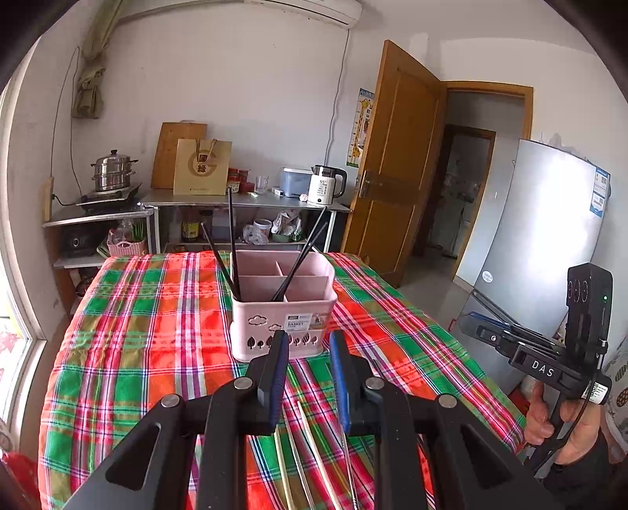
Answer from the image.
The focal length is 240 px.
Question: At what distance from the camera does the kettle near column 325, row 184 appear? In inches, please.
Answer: ~51.2 in

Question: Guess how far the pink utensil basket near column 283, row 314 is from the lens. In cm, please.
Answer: ~32.1 cm

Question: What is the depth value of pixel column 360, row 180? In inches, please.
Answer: ~55.1 in

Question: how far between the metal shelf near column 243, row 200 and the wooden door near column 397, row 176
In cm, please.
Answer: ~104.9 cm

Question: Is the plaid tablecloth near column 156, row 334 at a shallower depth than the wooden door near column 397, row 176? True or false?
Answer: true

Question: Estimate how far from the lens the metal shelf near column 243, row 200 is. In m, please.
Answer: ~1.235 m

